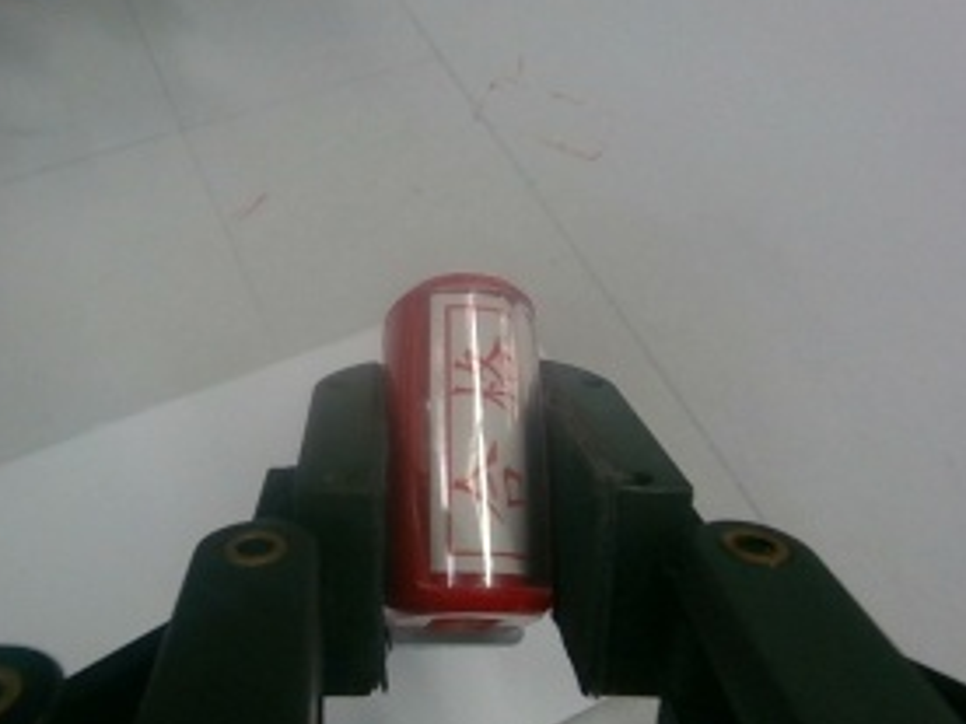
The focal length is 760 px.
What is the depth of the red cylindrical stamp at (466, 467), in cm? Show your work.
Real span ≈ 4.6 cm
Endpoints: (464, 274), (469, 634)
Span in pixels = √((469 − 464)² + (634 − 274)²) = 360 px
Distance = focal length × real span / span in pixels = 760 × 4.6 / 360 = 9.7 cm
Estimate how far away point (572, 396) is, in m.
0.093
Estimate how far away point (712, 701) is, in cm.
6.7
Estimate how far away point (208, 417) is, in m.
0.195
